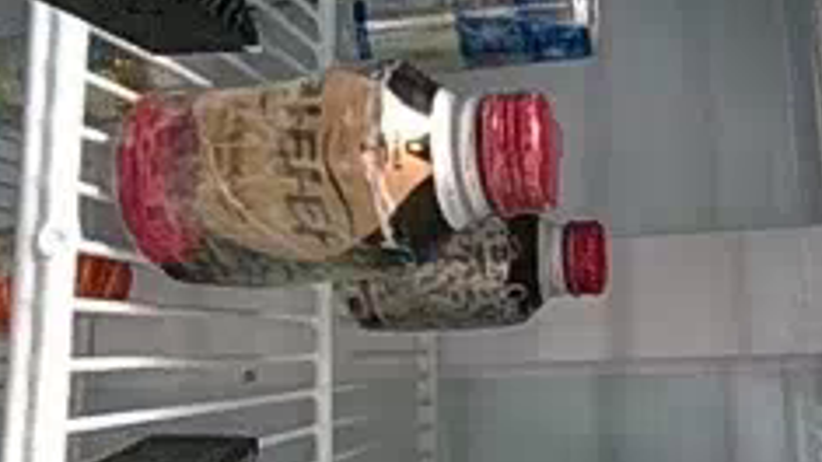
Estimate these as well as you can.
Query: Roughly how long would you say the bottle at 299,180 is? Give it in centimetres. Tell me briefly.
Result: I make the bottle at 299,180 about 13.0 cm.
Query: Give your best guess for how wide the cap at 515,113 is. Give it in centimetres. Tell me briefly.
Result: Somewhere near 2.4 cm.
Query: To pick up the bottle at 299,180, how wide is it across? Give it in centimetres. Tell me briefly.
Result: About 6.0 cm.
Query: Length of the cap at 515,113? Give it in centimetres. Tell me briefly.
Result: 3.4 cm end to end.
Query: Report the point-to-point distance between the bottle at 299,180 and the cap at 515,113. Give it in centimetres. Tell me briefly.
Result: Straight line: 6.5 cm.
